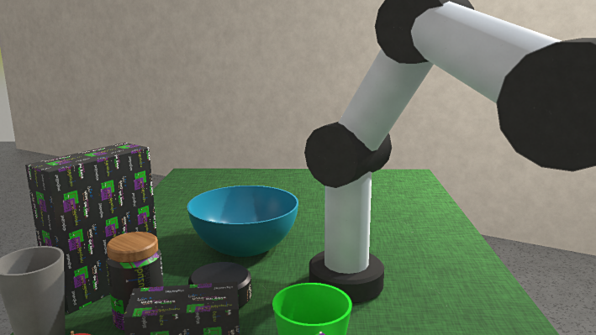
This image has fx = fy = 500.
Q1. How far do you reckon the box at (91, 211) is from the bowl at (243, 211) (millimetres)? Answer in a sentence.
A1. My estimate is 311 millimetres.

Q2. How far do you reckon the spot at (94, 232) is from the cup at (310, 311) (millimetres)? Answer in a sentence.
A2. My estimate is 308 millimetres.

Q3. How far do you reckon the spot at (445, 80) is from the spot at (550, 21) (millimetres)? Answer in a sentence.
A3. My estimate is 565 millimetres.

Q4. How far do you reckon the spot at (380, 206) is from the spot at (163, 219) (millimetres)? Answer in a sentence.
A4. My estimate is 434 millimetres.

